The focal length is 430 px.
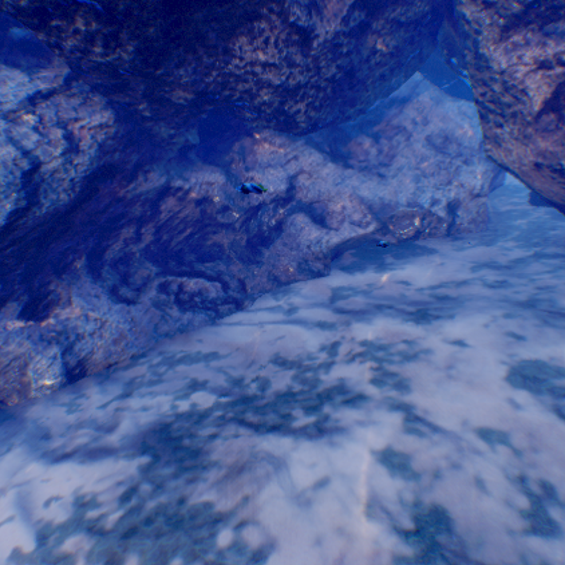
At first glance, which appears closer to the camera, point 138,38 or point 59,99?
point 138,38

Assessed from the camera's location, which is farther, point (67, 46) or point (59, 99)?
point (59, 99)

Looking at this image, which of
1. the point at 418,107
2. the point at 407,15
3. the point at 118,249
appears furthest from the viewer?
the point at 418,107

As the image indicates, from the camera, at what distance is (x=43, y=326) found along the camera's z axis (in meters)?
4.75

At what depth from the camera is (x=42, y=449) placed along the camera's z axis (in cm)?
378

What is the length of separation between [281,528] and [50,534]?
163 cm

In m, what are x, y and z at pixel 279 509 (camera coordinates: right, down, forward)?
(-0.03, 1.37, 2.74)

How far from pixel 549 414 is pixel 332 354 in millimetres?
1710

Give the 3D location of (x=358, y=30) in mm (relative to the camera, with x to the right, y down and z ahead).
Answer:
(848, -2868, 4692)

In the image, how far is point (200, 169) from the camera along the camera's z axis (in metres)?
6.12

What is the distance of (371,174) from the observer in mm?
6648

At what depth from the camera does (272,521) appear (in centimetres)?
268

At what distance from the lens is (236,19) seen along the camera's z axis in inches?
160

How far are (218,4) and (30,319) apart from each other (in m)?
3.87

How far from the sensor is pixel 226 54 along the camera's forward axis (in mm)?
4381

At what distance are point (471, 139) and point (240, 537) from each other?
259 inches

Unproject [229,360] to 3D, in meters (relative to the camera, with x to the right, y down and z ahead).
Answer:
(-0.56, 0.79, 4.44)

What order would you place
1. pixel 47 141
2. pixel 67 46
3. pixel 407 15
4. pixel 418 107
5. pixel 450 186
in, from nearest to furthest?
pixel 67 46
pixel 47 141
pixel 407 15
pixel 450 186
pixel 418 107

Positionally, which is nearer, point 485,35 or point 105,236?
point 485,35

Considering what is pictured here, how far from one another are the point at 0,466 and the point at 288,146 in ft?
17.1

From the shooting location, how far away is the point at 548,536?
98.0 inches

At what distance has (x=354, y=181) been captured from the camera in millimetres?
6578

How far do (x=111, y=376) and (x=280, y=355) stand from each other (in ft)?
6.17
